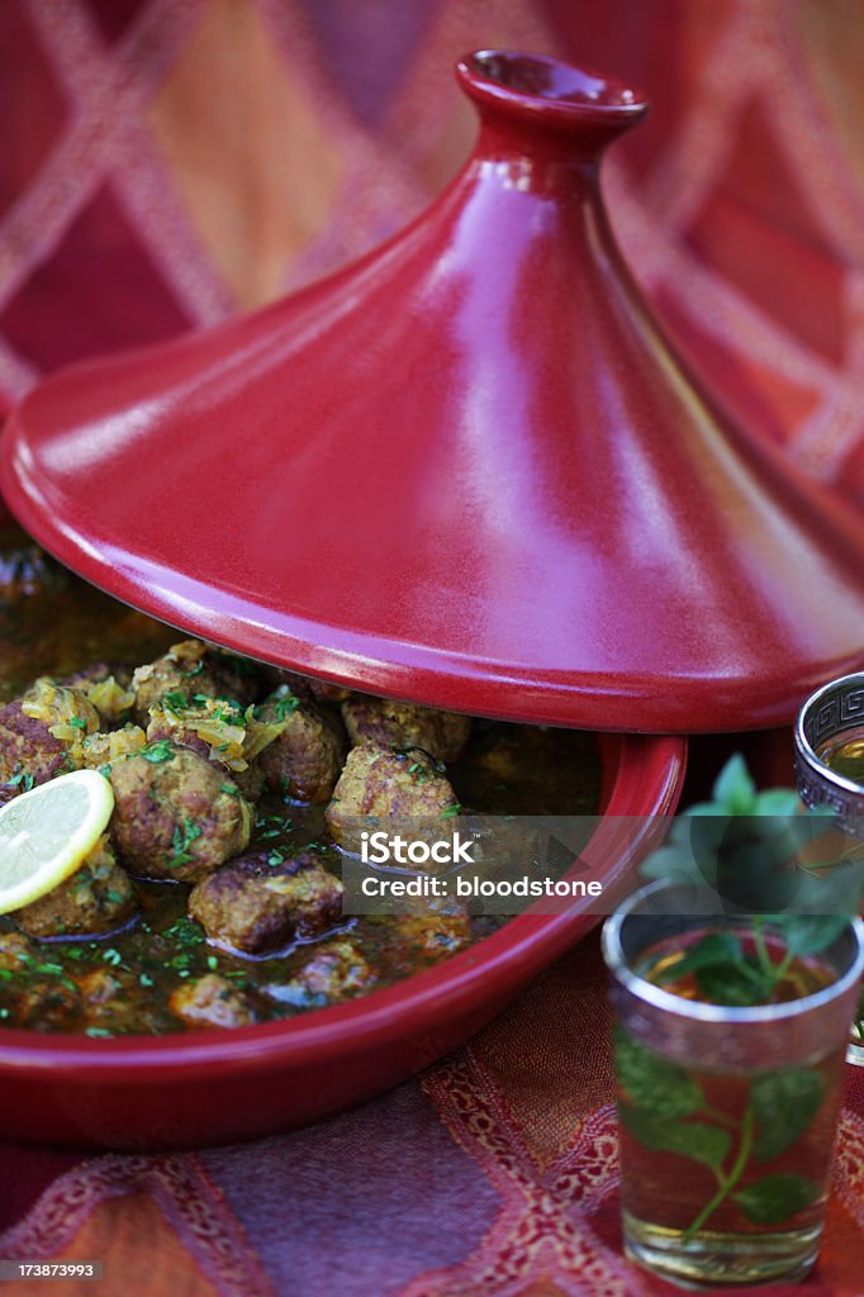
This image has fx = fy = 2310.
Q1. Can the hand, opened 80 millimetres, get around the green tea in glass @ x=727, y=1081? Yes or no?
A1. yes

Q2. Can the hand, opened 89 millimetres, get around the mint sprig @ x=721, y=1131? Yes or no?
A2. yes

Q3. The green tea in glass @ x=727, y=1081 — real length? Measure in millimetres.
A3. 90 millimetres

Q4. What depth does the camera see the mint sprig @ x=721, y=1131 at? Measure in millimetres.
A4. 566 millimetres

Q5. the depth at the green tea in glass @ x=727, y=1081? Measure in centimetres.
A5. 55.9 centimetres

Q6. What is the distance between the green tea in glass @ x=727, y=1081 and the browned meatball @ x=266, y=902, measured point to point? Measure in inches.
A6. 5.8 inches

